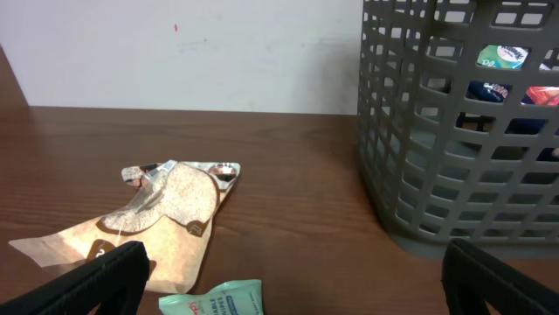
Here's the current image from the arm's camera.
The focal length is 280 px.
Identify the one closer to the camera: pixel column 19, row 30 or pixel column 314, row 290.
The nearer one is pixel column 314, row 290.
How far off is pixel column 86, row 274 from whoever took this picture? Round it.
Its depth is about 7 cm.
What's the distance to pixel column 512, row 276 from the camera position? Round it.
6 cm or so.
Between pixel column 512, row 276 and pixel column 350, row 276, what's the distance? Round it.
Around 23 cm.
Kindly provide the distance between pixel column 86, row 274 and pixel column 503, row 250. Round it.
Just about 35 cm.
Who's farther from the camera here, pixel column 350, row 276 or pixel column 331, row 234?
Pixel column 331, row 234, by depth.
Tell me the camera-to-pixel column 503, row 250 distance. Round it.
Approximately 28 cm.
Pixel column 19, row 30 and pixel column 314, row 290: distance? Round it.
Just about 70 cm.
